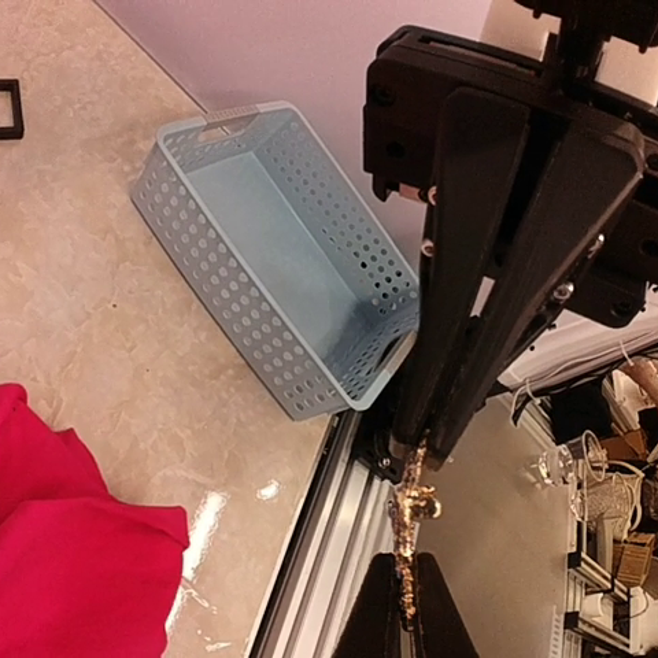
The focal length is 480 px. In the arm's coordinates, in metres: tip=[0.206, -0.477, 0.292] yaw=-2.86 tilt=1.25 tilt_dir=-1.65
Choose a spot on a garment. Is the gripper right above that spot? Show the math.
Garment: pixel (69, 569)
Going straight down, the gripper lands at: (112, 581)
Offset right in the picture ≈ -0.027 m
Offset up in the picture ≈ 0.000 m
Picture right, in the arm's axes = (cos(yaw), sin(yaw)) = (cos(-2.86), sin(-2.86)) = (-0.961, -0.278)
Picture up, in the arm's axes = (-sin(yaw), cos(yaw)) = (0.278, -0.961)
Move = offset right * picture right + offset up * picture up = -0.027 * (-0.961, -0.278) + 0.000 * (0.278, -0.961) = (0.026, 0.008) m
Target = tip + move = (0.206, -0.477) + (0.026, 0.008) = (0.232, -0.469) m
Length of the move = sqrt(0.026^2 + 0.008^2) = 0.027 m
Lined up (within 0.02 m)? 0.027 >= 0.02, so no
